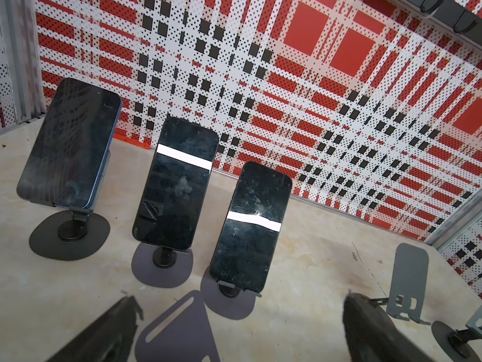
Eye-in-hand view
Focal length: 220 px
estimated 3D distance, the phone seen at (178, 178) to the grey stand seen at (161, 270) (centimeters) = 12.7
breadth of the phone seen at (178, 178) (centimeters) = 7.1
